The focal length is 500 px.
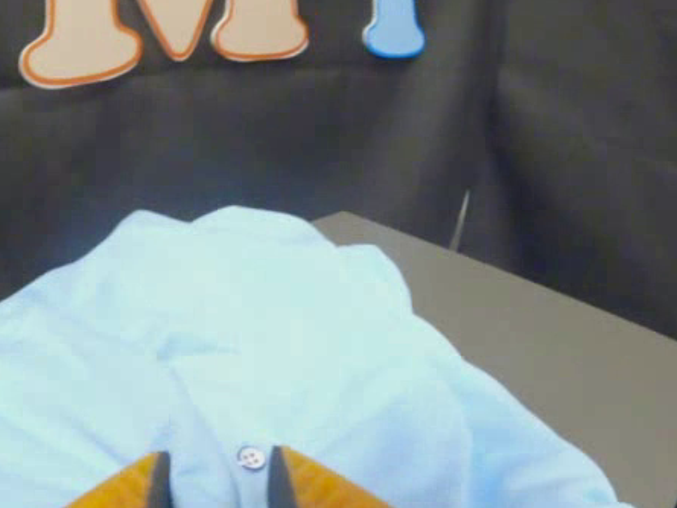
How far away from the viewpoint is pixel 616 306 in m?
1.007

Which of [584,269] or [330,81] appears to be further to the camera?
[584,269]

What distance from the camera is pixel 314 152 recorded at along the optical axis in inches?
24.08

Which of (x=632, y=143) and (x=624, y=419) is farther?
(x=632, y=143)

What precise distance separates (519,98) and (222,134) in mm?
690

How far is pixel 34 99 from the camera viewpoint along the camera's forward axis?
35.1 centimetres

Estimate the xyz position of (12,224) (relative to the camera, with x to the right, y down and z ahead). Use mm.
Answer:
(-292, -33, 382)

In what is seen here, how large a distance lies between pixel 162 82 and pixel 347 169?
0.300 meters

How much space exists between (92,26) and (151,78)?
0.086m

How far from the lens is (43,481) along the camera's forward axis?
120 mm

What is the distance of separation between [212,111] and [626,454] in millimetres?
481

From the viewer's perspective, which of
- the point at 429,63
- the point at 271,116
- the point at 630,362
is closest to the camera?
the point at 630,362

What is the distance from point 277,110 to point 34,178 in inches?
11.12

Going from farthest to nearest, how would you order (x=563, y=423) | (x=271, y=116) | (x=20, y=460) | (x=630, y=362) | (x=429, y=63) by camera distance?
(x=429, y=63)
(x=271, y=116)
(x=630, y=362)
(x=563, y=423)
(x=20, y=460)

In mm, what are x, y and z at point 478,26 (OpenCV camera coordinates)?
(267, -451, 773)

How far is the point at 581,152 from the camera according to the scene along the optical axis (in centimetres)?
92.0

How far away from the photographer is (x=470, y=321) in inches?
10.10

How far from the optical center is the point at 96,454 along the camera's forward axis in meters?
0.135

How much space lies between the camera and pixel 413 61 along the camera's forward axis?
68.1 cm

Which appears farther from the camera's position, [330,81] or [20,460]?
[330,81]

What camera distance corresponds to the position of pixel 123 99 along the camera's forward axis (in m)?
0.410

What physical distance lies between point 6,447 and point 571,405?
0.220 metres

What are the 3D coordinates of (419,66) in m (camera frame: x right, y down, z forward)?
(0.132, -0.318, 0.695)
